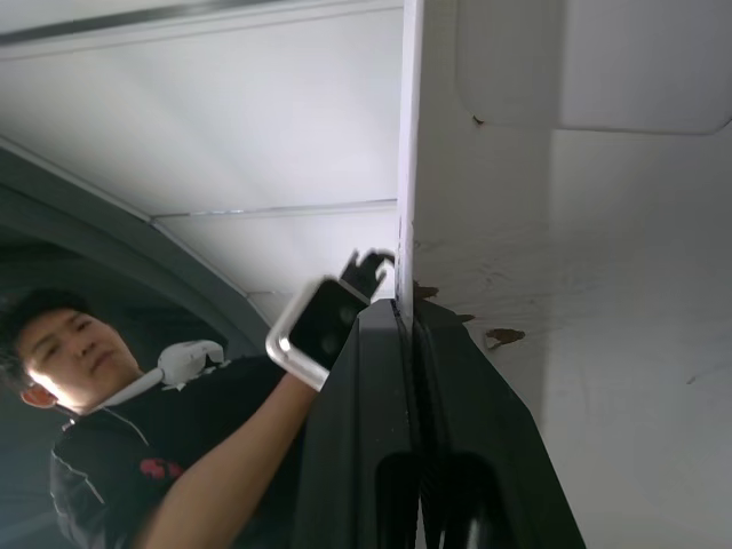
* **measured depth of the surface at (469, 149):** 4.5 inches.
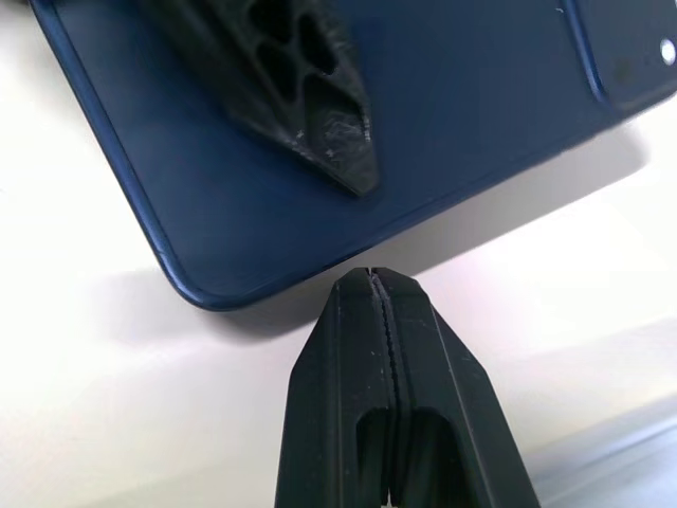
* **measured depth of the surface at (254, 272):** 3.4 inches.
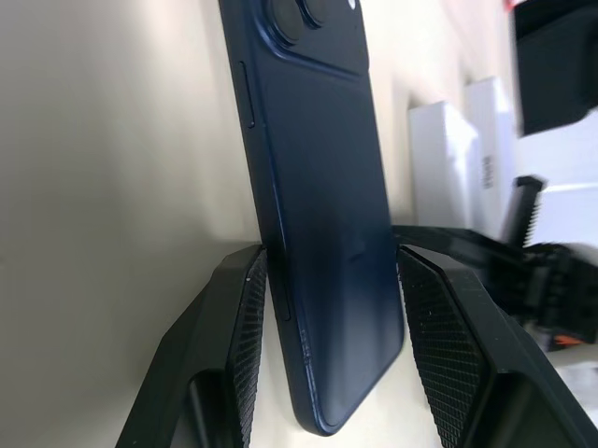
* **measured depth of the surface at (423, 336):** 3.4 inches.
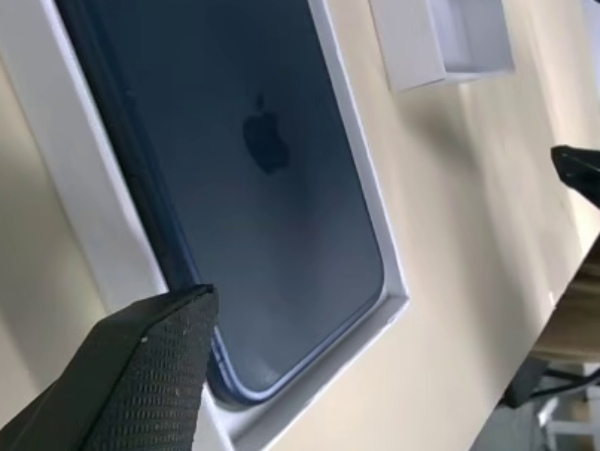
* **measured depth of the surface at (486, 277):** 11.8 inches.
